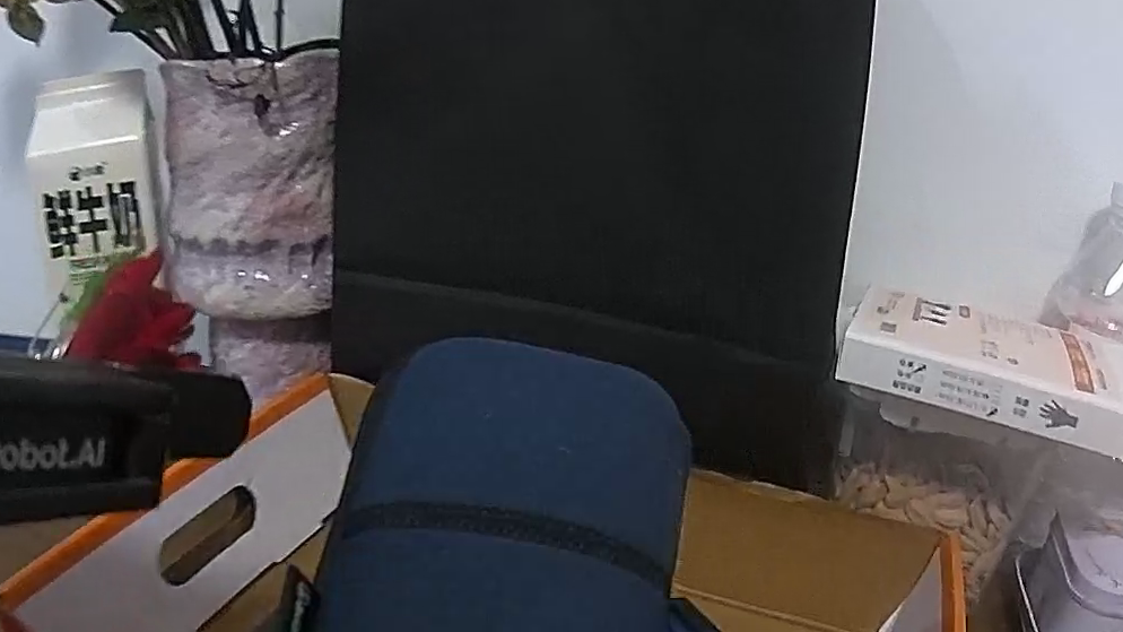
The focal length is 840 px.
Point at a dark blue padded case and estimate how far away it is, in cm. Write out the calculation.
Location: (497, 577)
Edges: (315, 592), (669, 598)
Span in pixels = √((669 - 315)² + (598 - 592)²) = 354 px
True span ≈ 5.6 cm
Distance = focal length × true span / span in pixels = 840 × 5.6 / 354 = 13.3 cm
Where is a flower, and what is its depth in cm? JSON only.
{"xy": [136, 317], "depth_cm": 16.4}
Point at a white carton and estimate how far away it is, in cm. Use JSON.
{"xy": [1006, 373], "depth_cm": 28.8}
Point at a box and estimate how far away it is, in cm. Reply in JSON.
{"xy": [113, 588], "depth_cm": 32.1}
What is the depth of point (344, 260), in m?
0.43
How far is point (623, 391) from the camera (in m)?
0.17
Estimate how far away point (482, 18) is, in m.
0.35
